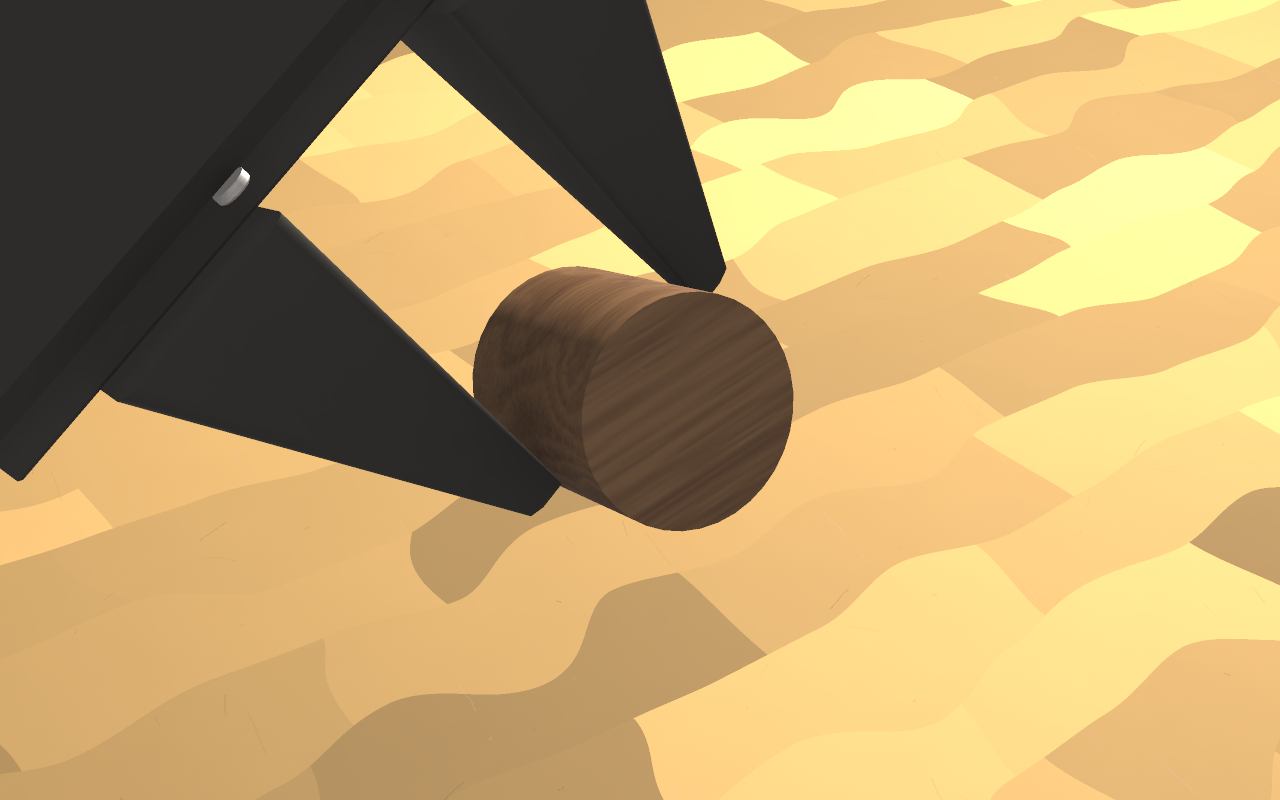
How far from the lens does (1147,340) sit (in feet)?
3.156

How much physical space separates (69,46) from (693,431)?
0.090 metres

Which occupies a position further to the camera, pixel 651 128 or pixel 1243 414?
pixel 1243 414

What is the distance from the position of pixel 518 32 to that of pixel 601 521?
0.605 m

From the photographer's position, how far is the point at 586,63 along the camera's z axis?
0.755 feet

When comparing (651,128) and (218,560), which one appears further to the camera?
(218,560)

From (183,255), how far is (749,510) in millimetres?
624

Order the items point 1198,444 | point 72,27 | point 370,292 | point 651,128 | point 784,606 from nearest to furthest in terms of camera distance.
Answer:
point 72,27 → point 651,128 → point 784,606 → point 1198,444 → point 370,292

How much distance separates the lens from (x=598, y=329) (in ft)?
0.767

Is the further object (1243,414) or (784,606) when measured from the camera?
(1243,414)

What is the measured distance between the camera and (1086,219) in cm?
107.5

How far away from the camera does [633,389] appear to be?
0.764 ft

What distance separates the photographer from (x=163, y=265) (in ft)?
0.709

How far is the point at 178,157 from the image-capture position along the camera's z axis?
0.207 meters

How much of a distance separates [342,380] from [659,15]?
1138 millimetres

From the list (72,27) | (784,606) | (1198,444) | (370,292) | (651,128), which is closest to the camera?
(72,27)

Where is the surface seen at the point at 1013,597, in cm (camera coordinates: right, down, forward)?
(16.0, 8.5, 78.2)

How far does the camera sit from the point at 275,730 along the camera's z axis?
0.703m

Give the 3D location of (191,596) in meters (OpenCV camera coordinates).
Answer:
(-0.189, 0.083, 0.768)

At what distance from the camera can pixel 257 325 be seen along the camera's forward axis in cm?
21.3

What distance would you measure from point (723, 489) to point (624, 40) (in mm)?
60

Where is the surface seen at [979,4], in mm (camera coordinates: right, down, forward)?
(253, -295, 1359)

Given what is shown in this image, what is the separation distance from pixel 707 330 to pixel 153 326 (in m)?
0.070
